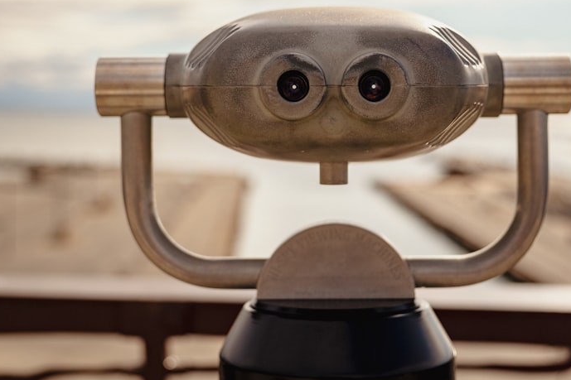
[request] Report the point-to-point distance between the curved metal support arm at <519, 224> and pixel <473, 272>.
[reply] ~6 cm
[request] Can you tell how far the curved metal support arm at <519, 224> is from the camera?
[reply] ~110 cm
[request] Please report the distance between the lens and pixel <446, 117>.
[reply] ~100 cm
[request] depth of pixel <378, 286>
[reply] ~104 cm
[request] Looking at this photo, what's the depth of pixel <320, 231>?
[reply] ~104 cm
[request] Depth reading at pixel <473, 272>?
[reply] ~109 cm
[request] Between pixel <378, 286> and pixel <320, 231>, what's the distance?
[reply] ~6 cm
